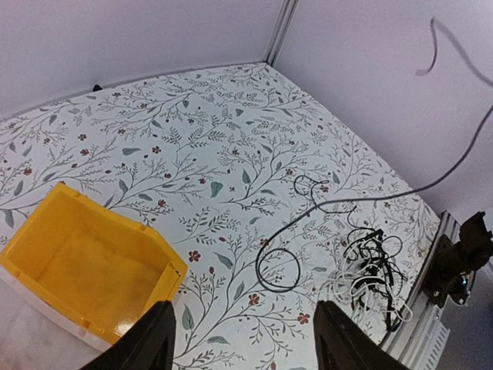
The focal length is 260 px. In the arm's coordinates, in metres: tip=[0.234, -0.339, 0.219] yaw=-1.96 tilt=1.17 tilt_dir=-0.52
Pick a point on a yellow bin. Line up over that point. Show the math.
Yellow bin: at (100, 266)
Where the gripper would land: (187, 347)
Gap right in the image ≈ -0.119 m
Gap up in the image ≈ 0.082 m
Image right, in the arm's axes = (cos(yaw), sin(yaw)) = (cos(-1.96), sin(-1.96)) = (-0.379, -0.925)
Image up, in the arm's axes = (-sin(yaw), cos(yaw)) = (0.925, -0.379)
Move = gap right × image right + gap up × image up = -0.119 × (-0.379, -0.925) + 0.082 × (0.925, -0.379) = (0.121, 0.079) m
Target = tip + move = (0.234, -0.339) + (0.121, 0.079) = (0.355, -0.260) m
Length of the move = √(0.121² + 0.079²) = 0.145 m
Lined up to begin with (within 0.02 m)? 0.145 ≥ 0.02, so no
